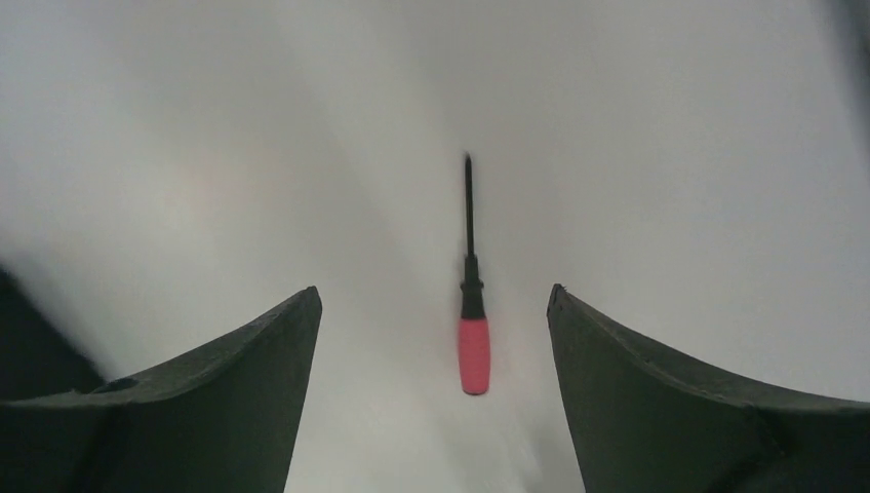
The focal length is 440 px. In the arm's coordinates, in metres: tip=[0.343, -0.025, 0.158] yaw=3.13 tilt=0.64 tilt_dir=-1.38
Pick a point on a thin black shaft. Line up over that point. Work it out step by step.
Thin black shaft: pixel (469, 194)
Spot straight below the gripper: (469, 213)
Error right in the picture ~ 0.000 m
Error up in the picture ~ 0.012 m
Picture right, in the arm's axes = (cos(yaw), sin(yaw)) = (cos(3.13), sin(3.13)) = (-1.000, 0.012)
Picture up, in the arm's axes = (-sin(yaw), cos(yaw)) = (-0.012, -1.000)
Move = error right * picture right + error up * picture up = 0.000 * (-1.000, 0.012) + 0.012 * (-0.012, -1.000) = (0.000, -0.012) m
Goal = tip + move = (0.343, -0.025) + (0.000, -0.012) = (0.343, -0.037) m
Distance to move = sqrt(0.000**2 + (-0.012)**2) = 0.012 m
Lined up before moving (within 0.02 m)? 0.012 < 0.02, so yes
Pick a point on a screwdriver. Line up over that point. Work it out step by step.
Screwdriver: pixel (472, 318)
Spot straight below the gripper: (469, 213)
Error right in the picture ~ 0.004 m
Error up in the picture ~ -0.072 m
Picture right, in the arm's axes = (cos(yaw), sin(yaw)) = (cos(3.13), sin(3.13)) = (-1.000, 0.012)
Picture up, in the arm's axes = (-sin(yaw), cos(yaw)) = (-0.012, -1.000)
Move = error right * picture right + error up * picture up = 0.004 * (-1.000, 0.012) + (-0.072) * (-0.012, -1.000) = (-0.003, 0.072) m
Goal = tip + move = (0.343, -0.025) + (-0.003, 0.072) = (0.340, 0.047) m
Distance to move = sqrt((-0.003)**2 + 0.072**2) = 0.072 m
Lined up before moving (within 0.02 m)? 0.072 >= 0.02, so no
